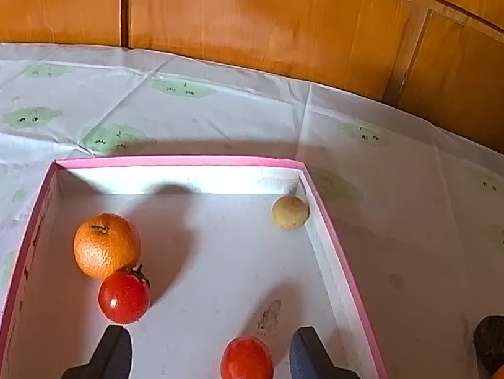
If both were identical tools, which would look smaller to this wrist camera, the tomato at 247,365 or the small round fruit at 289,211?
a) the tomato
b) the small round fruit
b
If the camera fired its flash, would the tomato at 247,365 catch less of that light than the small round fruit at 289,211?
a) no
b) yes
a
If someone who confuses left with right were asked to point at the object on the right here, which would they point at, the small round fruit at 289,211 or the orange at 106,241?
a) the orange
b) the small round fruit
a
